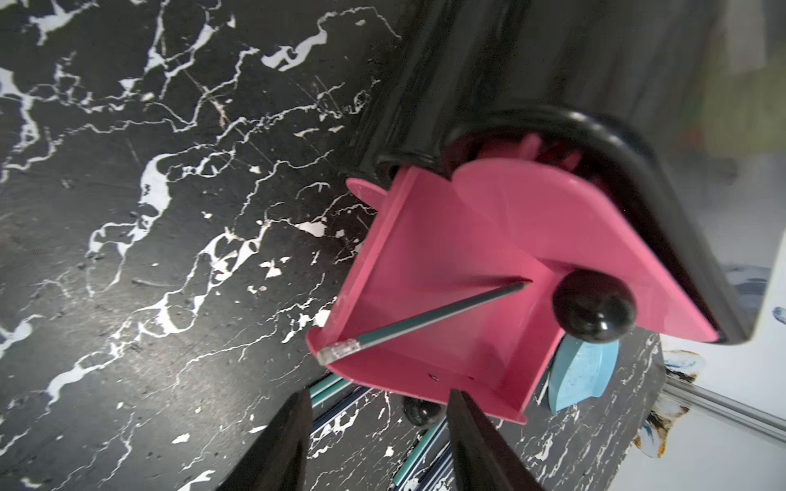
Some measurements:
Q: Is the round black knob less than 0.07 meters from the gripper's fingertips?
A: No.
